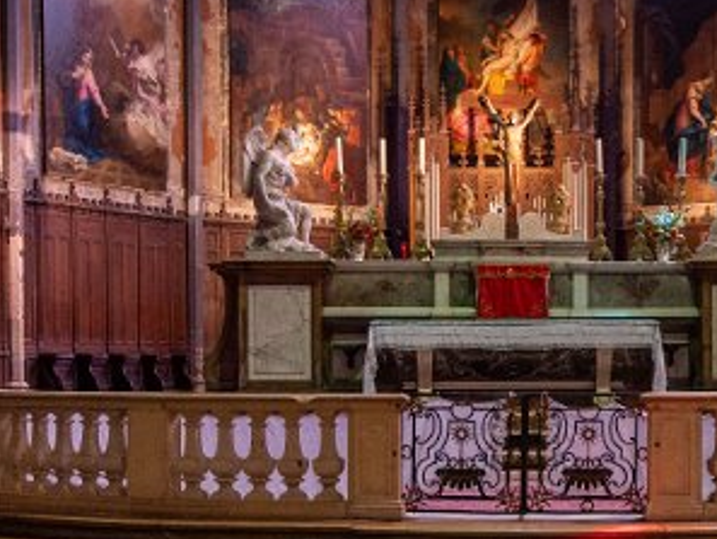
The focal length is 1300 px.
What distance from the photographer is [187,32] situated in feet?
83.1

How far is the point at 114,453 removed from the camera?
9.23 m

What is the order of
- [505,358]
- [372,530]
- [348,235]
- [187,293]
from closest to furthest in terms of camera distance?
[372,530] < [505,358] < [348,235] < [187,293]

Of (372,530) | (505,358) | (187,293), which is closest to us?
(372,530)

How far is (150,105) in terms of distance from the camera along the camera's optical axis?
2476cm

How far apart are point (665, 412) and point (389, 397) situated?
180cm

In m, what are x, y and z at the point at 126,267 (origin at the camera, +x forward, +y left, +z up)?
(24.18, 4.12, 0.03)

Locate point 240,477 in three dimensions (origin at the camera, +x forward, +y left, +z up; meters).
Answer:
(9.01, 0.80, -1.42)

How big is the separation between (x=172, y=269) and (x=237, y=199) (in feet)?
6.74

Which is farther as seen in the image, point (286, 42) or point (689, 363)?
point (286, 42)

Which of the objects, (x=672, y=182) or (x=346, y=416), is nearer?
(x=346, y=416)

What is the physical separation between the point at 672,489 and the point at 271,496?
8.84ft

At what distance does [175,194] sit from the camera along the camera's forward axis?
82.4ft

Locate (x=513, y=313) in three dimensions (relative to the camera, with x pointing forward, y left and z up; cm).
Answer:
(1689, -202, -57)

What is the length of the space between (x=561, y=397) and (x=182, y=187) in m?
11.2

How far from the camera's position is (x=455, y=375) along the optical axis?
16184mm

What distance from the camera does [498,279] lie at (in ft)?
56.0

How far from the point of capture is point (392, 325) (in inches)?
638

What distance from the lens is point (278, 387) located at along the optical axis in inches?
657

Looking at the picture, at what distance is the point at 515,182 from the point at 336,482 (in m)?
12.3

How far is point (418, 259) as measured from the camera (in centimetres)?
1896

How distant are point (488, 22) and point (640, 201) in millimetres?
5044

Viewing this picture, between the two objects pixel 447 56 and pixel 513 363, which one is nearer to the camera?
pixel 513 363
